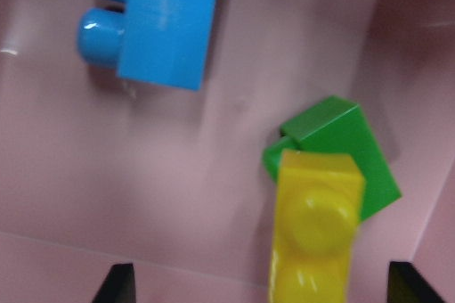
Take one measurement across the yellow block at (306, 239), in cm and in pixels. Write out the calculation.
True size ≈ 2.9 cm
Edges: (273, 236), (351, 243)
Size in pixels = √((351 - 273)² + (243 - 236)²) = 78 px
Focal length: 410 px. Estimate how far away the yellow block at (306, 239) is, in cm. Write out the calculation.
Depth = focal length × true size / size in pixels = 410 × 2.9 / 78 = 15.2 cm
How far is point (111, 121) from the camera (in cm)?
22.4
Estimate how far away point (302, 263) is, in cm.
15.2
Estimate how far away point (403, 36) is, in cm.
24.8
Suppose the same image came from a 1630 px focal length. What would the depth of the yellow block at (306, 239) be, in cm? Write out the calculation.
Depth = focal length × true size / size in pixels = 1630 × 2.9 / 78 = 60.6 cm
